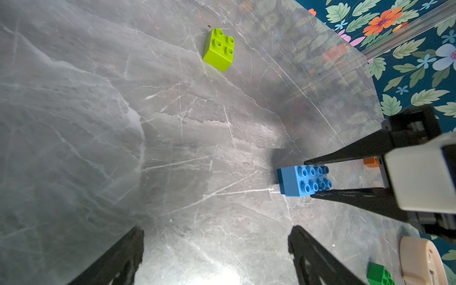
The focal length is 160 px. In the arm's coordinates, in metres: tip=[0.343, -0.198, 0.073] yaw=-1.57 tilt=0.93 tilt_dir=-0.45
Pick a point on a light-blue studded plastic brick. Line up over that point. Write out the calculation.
Light-blue studded plastic brick: at (303, 180)
Going straight down, the gripper lands at: (187, 223)
Error right in the picture ≈ 0.127 m
Error up in the picture ≈ 0.039 m
Picture right, in the arm's axes = (cos(yaw), sin(yaw)) = (cos(-1.57), sin(-1.57)) = (0.001, -1.000)
Picture up, in the arm's axes = (-sin(yaw), cos(yaw)) = (1.000, 0.001)
Move = error right × picture right + error up × picture up = 0.127 × (0.001, -1.000) + 0.039 × (1.000, 0.001) = (0.039, -0.127) m
Goal = tip + move = (0.343, -0.198) + (0.039, -0.127) = (0.382, -0.325) m
Length of the move = √(0.039² + (-0.127)²) = 0.133 m
Lined up already (within 0.02 m)? 0.133 ≥ 0.02, so no
